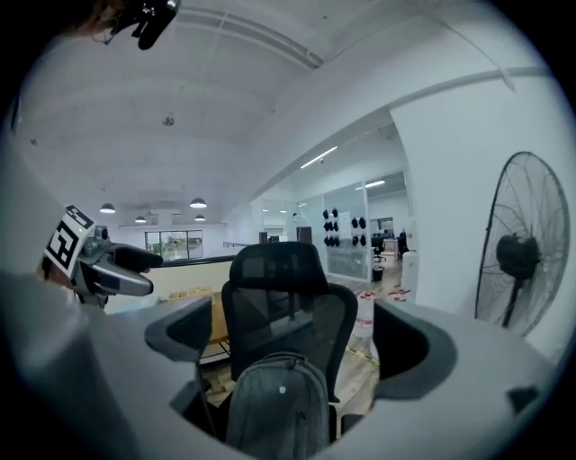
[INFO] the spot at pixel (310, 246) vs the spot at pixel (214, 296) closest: The spot at pixel (310, 246)
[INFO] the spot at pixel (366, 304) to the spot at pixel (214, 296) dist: 1445 mm
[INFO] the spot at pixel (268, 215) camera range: 4605 mm
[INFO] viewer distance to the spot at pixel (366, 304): 1220 mm
